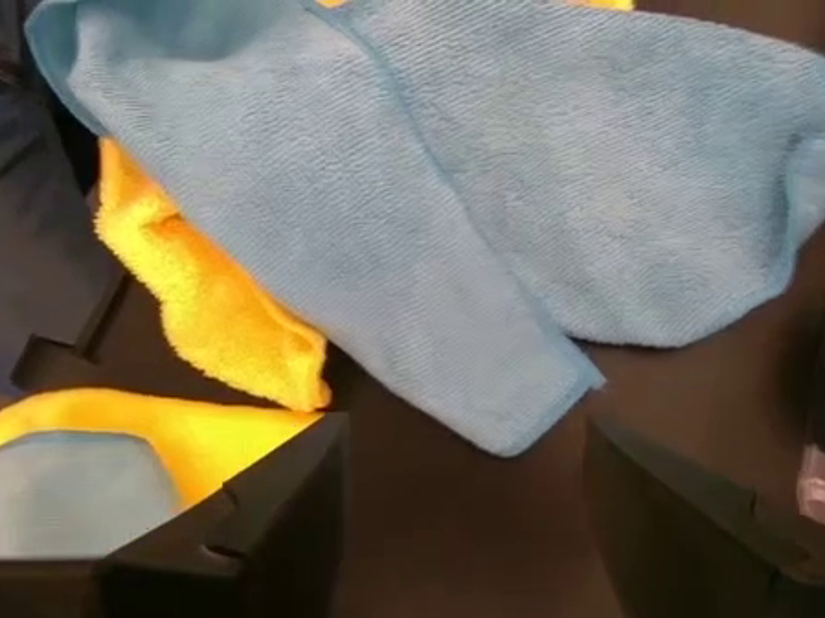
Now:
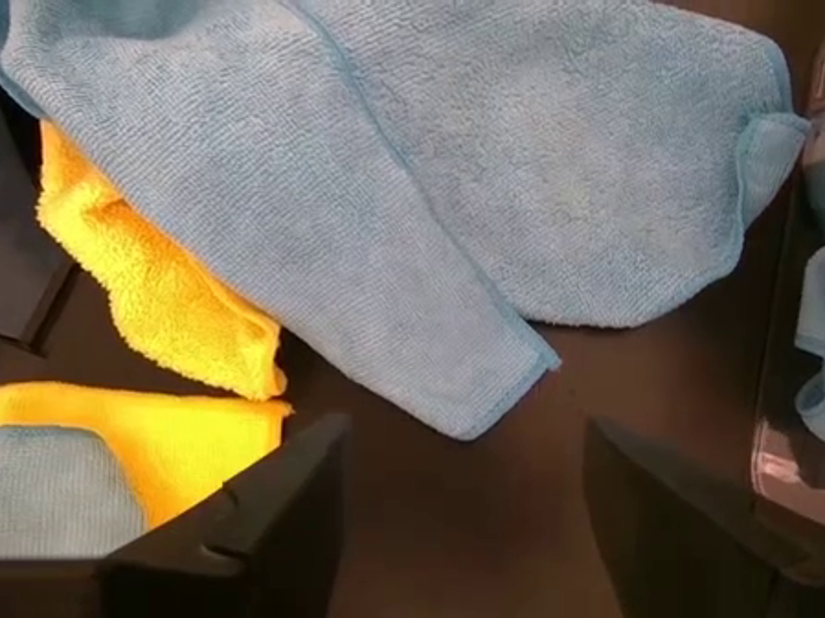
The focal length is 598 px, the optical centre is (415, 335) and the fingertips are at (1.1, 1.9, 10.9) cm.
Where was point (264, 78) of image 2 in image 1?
[316, 99]
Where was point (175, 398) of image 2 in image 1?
[221, 407]
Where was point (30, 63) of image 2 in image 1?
[96, 85]
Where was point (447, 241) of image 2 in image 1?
[491, 259]
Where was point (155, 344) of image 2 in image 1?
[203, 354]
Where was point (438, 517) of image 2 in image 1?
[475, 532]
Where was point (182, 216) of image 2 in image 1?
[235, 231]
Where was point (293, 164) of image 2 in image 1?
[343, 182]
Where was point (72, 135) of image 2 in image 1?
[133, 153]
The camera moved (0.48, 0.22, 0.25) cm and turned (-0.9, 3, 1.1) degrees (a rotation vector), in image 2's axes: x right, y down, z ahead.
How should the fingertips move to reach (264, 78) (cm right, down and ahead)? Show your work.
Match in image 1: (316, 99)
Lens distortion: small, but the shift is too small to rely on once the turn is undone
Estimated depth ≈ 20.1 cm
Right of the camera = (x - centre x) * depth / focal length = (264 - 415) * 20.1 / 598 = -5.1 cm
Down from the camera = (y - centre y) * depth / focal length = (78 - 335) * 20.1 / 598 = -8.6 cm
From the fingertips = (right, down, depth) - fingertips = (-5.1, -8.6, 20.1) - (1.1, 1.9, 10.9) = (-6.2, -10.5, 9.2) cm
Between the fingers? no
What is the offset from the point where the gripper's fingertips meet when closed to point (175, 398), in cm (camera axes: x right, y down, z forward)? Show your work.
Match in image 1: (221, 407)
Lens distortion: small
Corrected for the turn = (221, 407) rotated by (0.9, -3, -1.1) degrees = (188, 403)
Parallax in x = 188 - 175 = 13 px
Pixels from centre = 188 - 415 = -227 px
Depth = (focal length * move right - pixels from centre * move ahead) / parallax = (598 * 0.48 - (-227) * 0.25) / 13 = (287.04 - (-56.75)) / 13 = 343.79 / 13 = 26.4 cm
Right of the camera = (x - centre x) * depth / focal length = (175 - 415) * 26.4 / 598 = -10.6 cm
Down from the camera = (y - centre y) * depth / focal length = (398 - 335) * 26.4 / 598 = 2.8 cm
From the fingertips = (right, down, depth) - fingertips = (-10.6, 2.8, 26.4) - (1.1, 1.9, 10.9) = (-11.7, 0.9, 15.5) cm
Between the fingers? no
